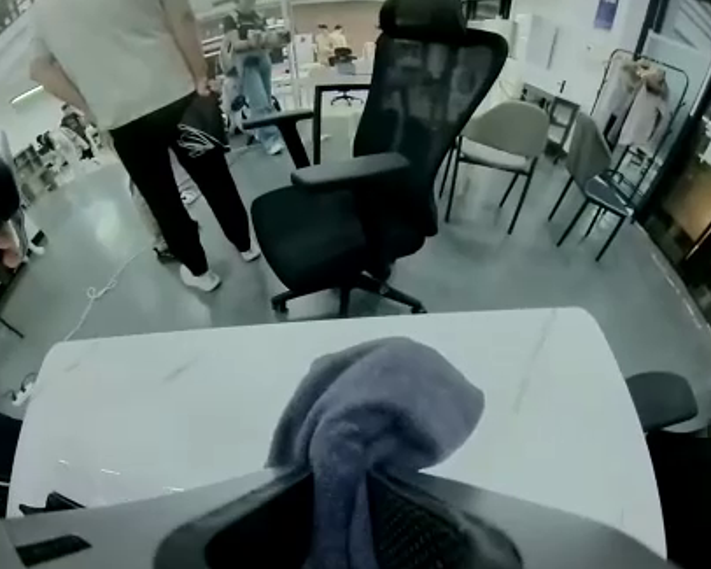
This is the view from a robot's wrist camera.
In this image, the depth of the cloth at 372,421 is roughly 0.090 metres.
In this photo, of the chair at 368,167 and the spot at pixel 140,303, the more distant one is the spot at pixel 140,303.
The spot at pixel 419,193 has a depth from the camera of 0.736 metres.
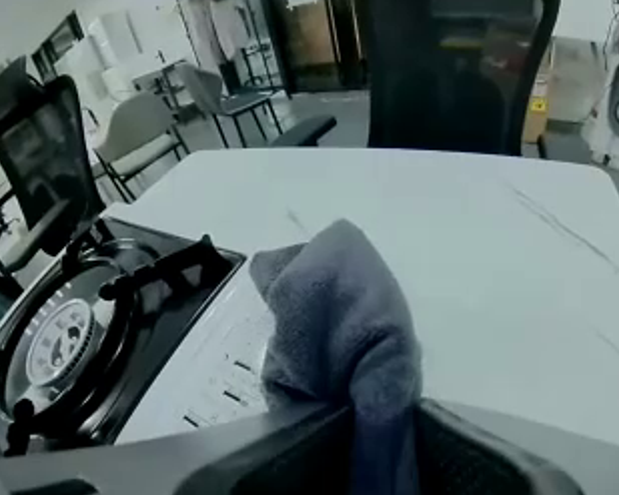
In this image, the depth of the spot at pixel 271,73 is roughly 3.256 metres.
In this photo, of the spot at pixel 549,167 and the bunched dark blue-grey cloth at 339,333, the more distant one is the spot at pixel 549,167.
The spot at pixel 443,45 has a depth from the camera of 0.627 metres.
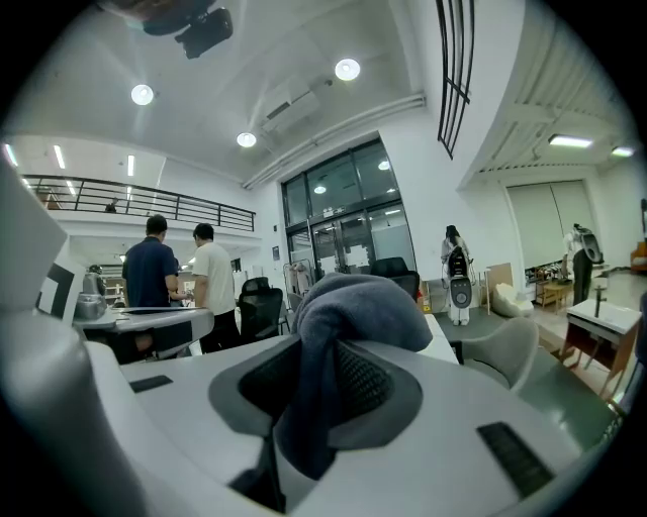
In this image, the depth of the cloth at 349,304 is roughly 0.100 metres.
In this photo, of the spot at pixel 250,304 and the spot at pixel 313,237, the more distant one is the spot at pixel 313,237.
The spot at pixel 269,312 has a depth from the camera of 1.381 metres.
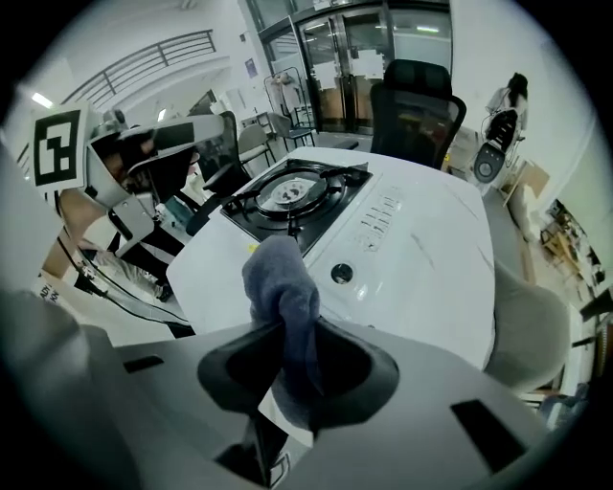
In this image, the depth of the stove at 299,199 is roughly 0.225 metres.
In this photo, of the spot at pixel 293,155 and the cloth at 283,286, the more distant one is the spot at pixel 293,155.
The spot at pixel 376,313 has a depth from the camera of 0.183 metres.
